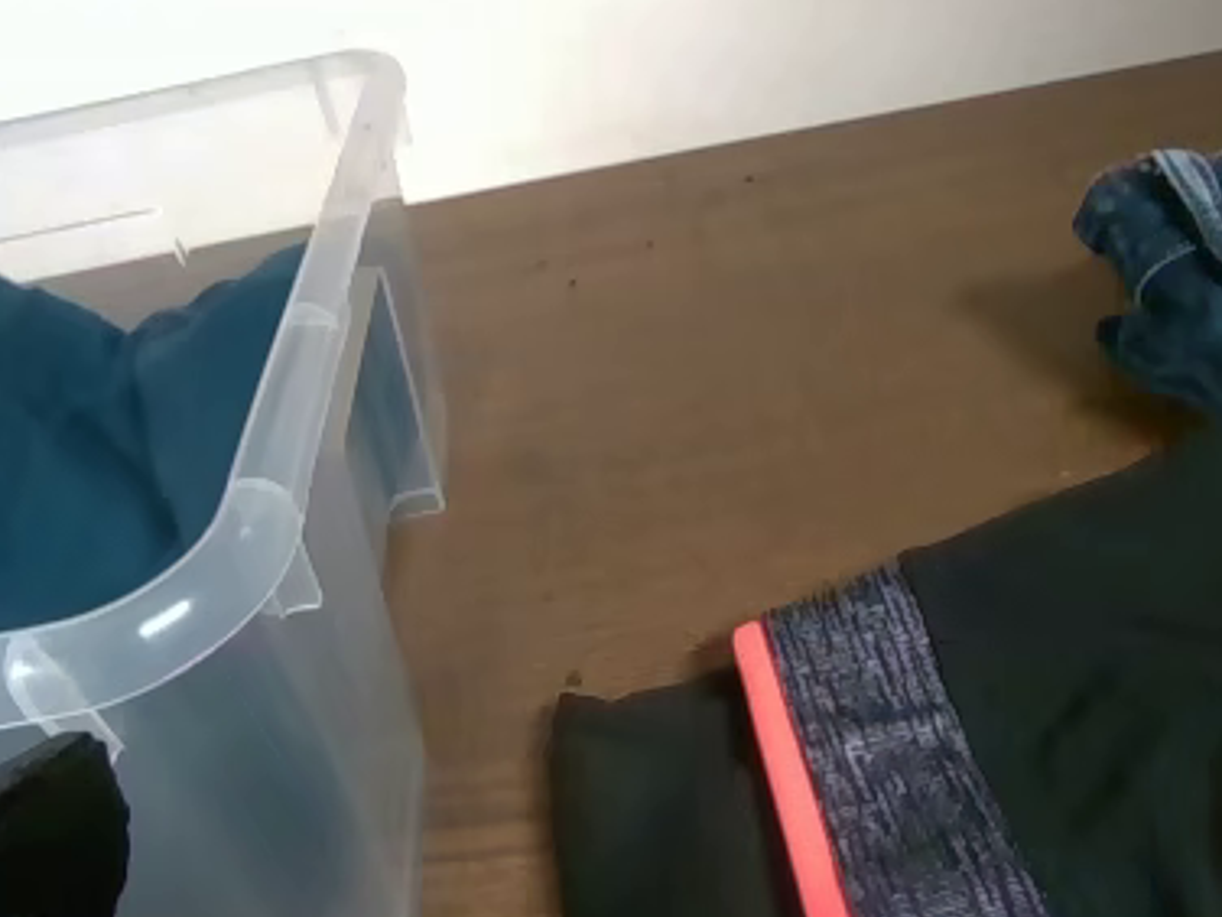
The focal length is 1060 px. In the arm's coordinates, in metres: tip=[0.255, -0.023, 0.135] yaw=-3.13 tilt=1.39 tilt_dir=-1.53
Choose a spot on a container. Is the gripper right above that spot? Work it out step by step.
Container: pixel (290, 518)
Spot straight below the gripper: below the image
Offset right in the image ≈ -0.055 m
Offset up in the image ≈ 0.067 m
Image right, in the arm's axes = (cos(yaw), sin(yaw)) = (cos(-3.13), sin(-3.13)) = (-1.000, -0.012)
Image up, in the arm's axes = (-sin(yaw), cos(yaw)) = (0.012, -1.000)
Move = offset right × image right + offset up × image up = -0.055 × (-1.000, -0.012) + 0.067 × (0.012, -1.000) = (0.056, -0.066) m
New position = tip + move = (0.255, -0.023) + (0.056, -0.066) = (0.311, -0.089) m
Distance to move = √(0.056² + (-0.066)²) = 0.087 m
Lined up (within 0.02 m)? 0.087 ≥ 0.02, so no
